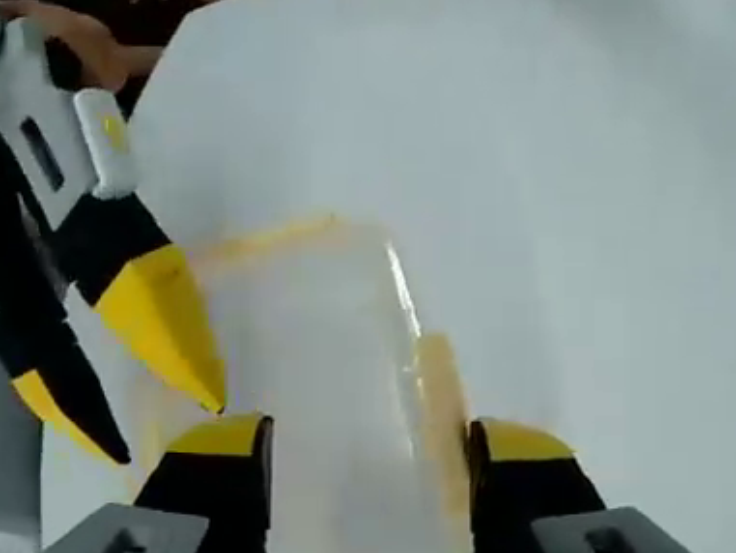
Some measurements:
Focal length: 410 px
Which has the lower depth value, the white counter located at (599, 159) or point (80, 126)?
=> Point (80, 126)
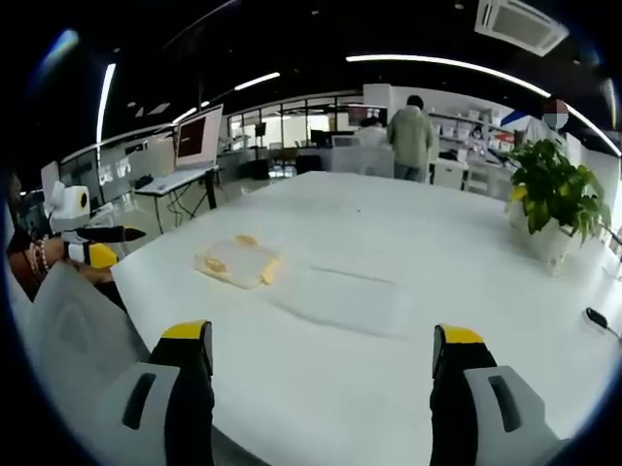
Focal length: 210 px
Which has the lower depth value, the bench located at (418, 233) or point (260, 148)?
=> The bench located at (418, 233)
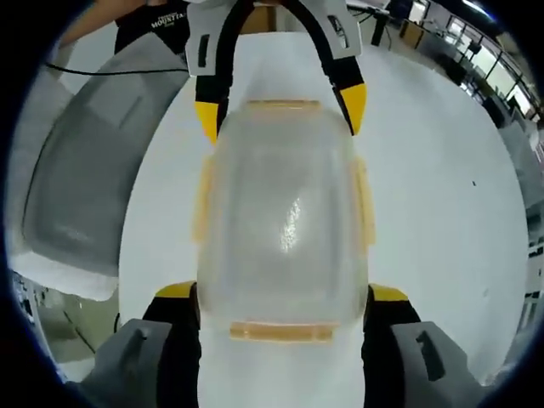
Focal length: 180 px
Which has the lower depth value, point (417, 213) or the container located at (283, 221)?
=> The container located at (283, 221)
